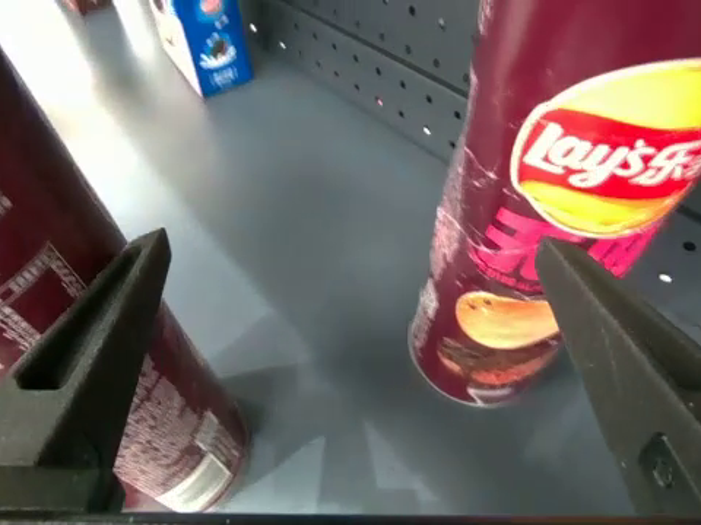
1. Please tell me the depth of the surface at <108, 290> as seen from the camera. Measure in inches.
Roughly 3.8 inches.
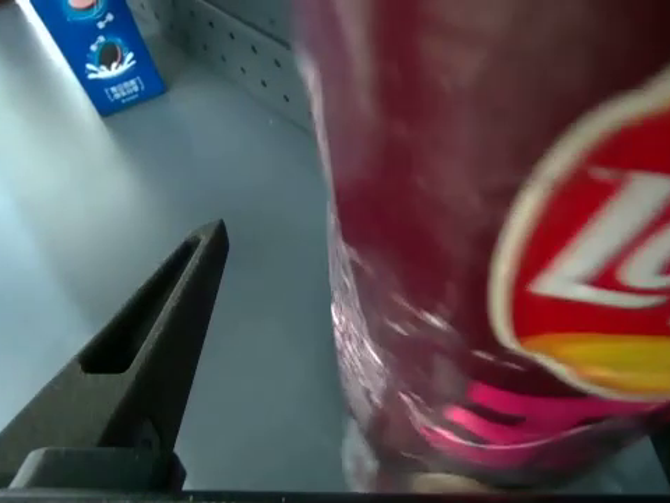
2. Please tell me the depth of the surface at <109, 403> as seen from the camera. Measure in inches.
Roughly 2.9 inches.
